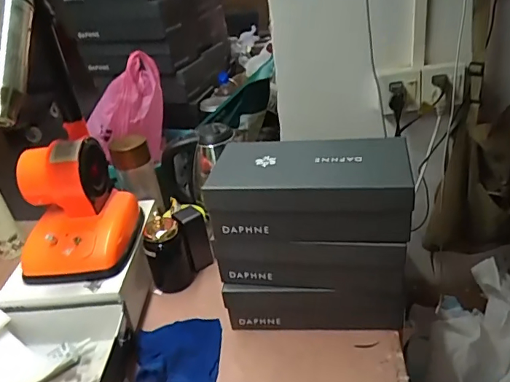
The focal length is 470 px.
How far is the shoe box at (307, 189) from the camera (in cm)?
72.9
